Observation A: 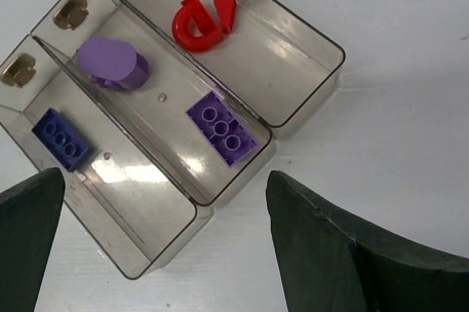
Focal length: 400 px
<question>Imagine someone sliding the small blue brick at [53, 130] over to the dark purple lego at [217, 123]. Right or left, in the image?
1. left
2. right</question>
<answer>2</answer>
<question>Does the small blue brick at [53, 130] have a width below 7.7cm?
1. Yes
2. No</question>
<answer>1</answer>
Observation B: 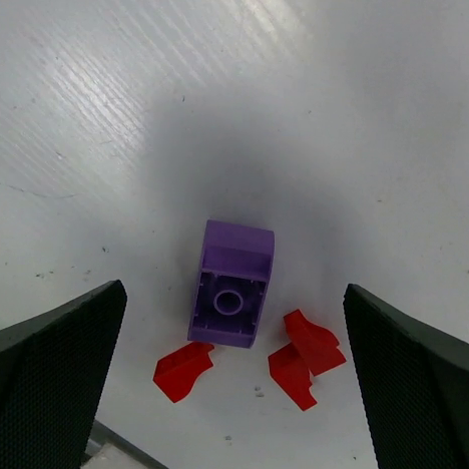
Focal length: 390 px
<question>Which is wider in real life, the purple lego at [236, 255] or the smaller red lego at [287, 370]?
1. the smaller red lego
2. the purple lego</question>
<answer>2</answer>
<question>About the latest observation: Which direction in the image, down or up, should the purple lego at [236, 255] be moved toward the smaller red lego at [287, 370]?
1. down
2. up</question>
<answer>1</answer>
